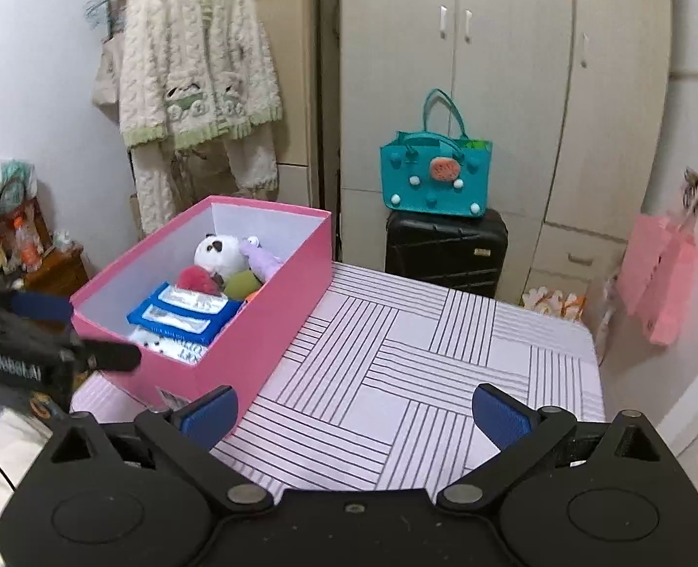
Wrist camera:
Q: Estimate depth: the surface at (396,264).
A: The surface at (396,264) sits about 110.2 centimeters away.
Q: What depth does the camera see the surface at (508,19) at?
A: Its depth is about 78.7 centimeters.
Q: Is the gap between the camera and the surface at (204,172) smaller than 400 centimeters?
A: Yes
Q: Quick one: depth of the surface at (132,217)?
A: That's 153.3 centimeters.
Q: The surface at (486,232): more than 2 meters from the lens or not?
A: No
